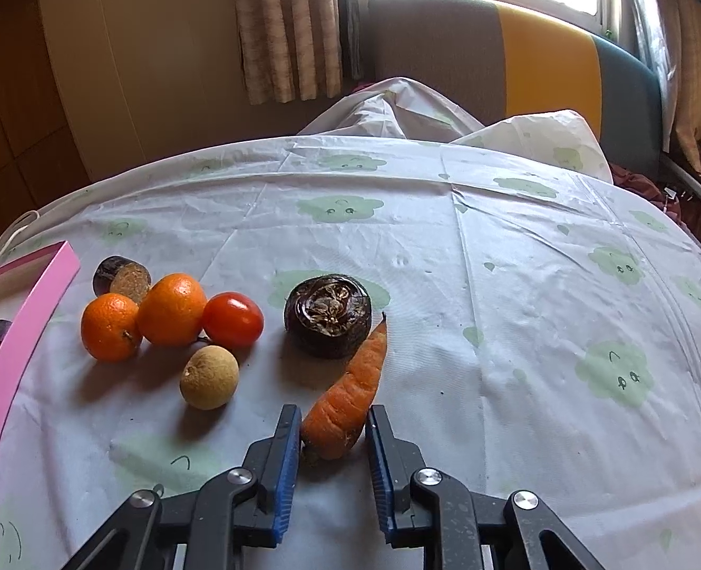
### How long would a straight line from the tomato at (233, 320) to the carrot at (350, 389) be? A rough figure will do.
3 inches.

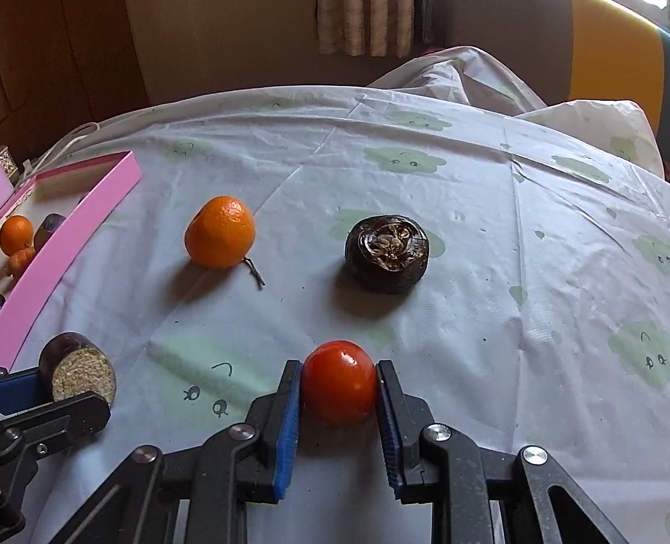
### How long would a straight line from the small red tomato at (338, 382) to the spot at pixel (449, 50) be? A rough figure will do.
29 inches.

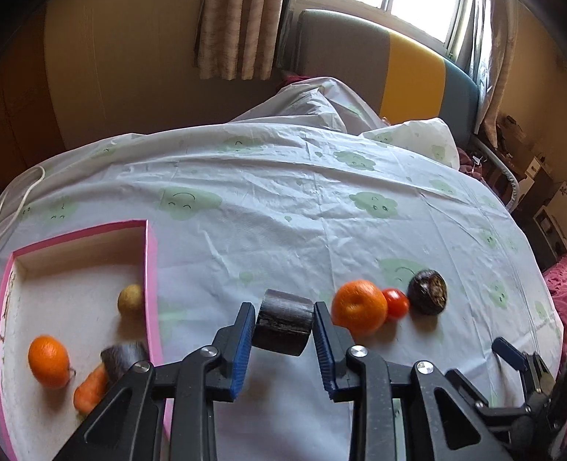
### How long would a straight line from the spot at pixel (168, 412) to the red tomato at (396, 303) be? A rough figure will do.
7 inches.

